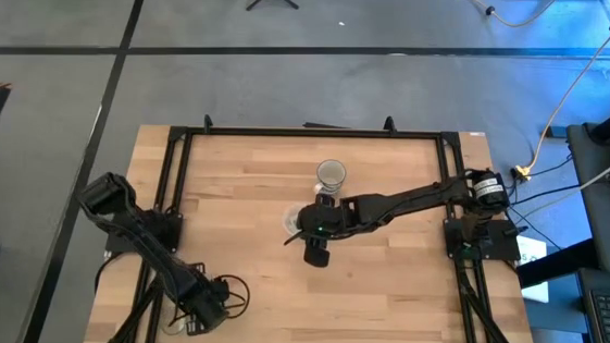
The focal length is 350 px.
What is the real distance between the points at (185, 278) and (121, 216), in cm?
18.1
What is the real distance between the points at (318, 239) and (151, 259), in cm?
38.6
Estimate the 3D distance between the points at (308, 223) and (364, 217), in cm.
12.6
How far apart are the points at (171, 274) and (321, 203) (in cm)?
39.3
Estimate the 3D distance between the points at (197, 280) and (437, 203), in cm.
52.5
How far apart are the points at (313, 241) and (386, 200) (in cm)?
23.7
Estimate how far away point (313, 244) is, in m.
0.879
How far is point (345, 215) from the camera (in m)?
0.765
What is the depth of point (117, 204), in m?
0.722
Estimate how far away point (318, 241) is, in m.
0.878
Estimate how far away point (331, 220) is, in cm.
75.3
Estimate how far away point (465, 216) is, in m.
0.920
